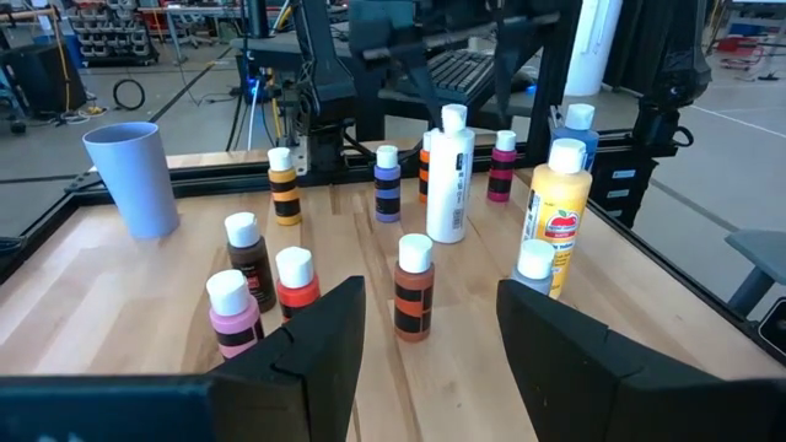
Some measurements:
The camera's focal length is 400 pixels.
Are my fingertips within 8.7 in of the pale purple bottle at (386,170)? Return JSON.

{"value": false}

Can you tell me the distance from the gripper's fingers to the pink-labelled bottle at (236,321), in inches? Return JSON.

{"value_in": 8.5}

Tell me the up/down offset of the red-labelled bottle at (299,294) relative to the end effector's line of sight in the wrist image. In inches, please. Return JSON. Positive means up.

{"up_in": -3.9}

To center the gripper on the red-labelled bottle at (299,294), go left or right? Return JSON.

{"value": "left"}

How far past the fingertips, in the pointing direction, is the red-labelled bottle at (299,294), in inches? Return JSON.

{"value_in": 6.8}

